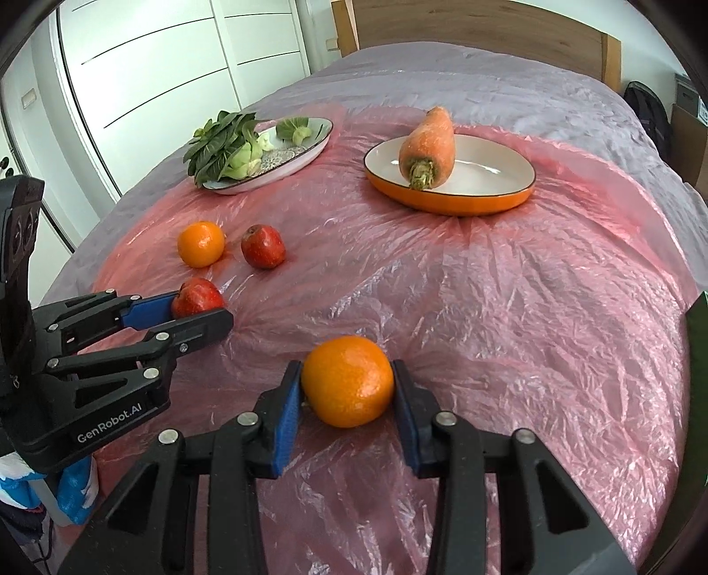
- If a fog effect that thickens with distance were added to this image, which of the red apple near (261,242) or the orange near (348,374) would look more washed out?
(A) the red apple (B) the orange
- (A)
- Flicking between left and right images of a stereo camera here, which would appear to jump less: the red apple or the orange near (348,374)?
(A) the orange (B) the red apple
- (B)
